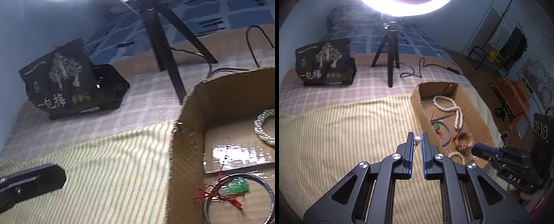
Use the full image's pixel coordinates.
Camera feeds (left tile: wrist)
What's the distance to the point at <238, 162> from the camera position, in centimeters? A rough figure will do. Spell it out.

twenty-four centimetres

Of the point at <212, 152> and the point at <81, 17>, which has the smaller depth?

the point at <212, 152>

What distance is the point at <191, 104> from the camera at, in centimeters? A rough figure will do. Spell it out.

twenty-seven centimetres

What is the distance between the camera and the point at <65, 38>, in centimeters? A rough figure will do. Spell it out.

ninety-six centimetres

